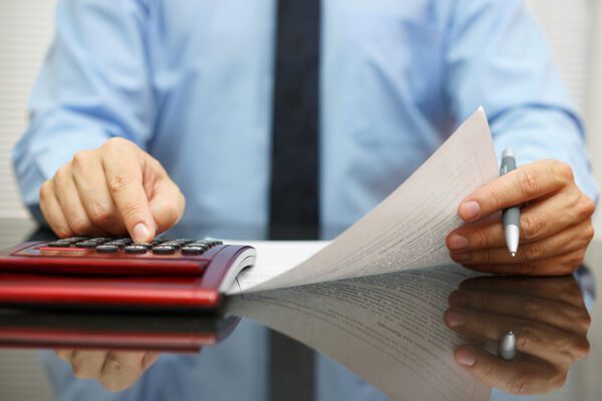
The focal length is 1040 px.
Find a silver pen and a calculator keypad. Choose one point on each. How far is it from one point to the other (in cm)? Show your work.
Silver pen: at (511, 212), depth ≈ 77.5 cm
Calculator keypad: at (136, 247), depth ≈ 67.3 cm
Difference in the image plane ≈ 26.4 cm
Depth difference = 77.5 − 67.3 = 10.2 cm
Distance = √(difference in the image plane² + depth difference²) = √(26.4² + 10.2²) = 28.3 cm
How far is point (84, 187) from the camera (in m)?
0.829
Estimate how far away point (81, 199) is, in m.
0.833
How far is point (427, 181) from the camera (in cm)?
69.0
